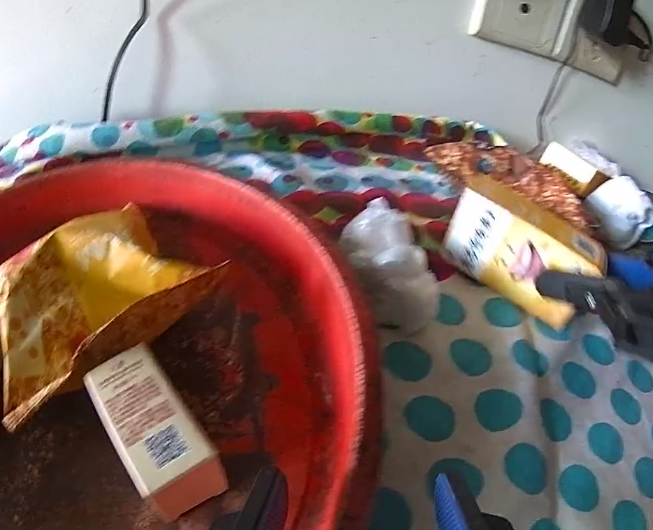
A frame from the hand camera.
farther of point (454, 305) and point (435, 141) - point (435, 141)
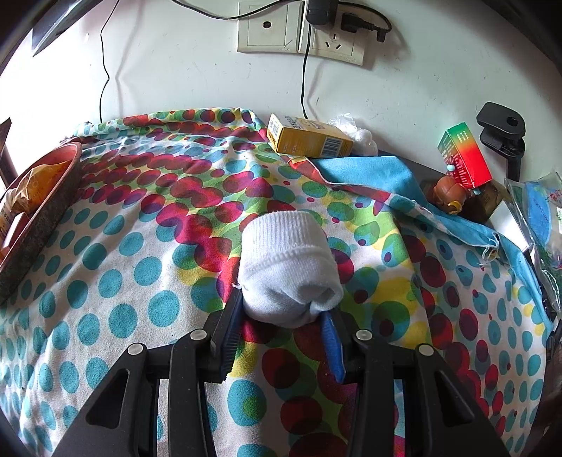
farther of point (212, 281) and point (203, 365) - point (212, 281)
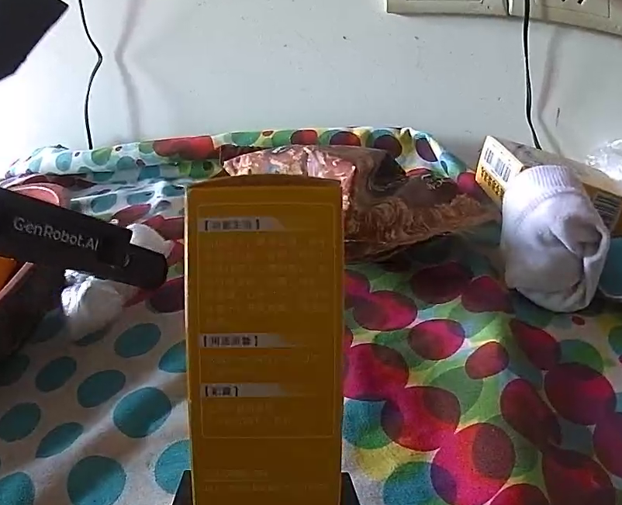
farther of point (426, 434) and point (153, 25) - point (153, 25)
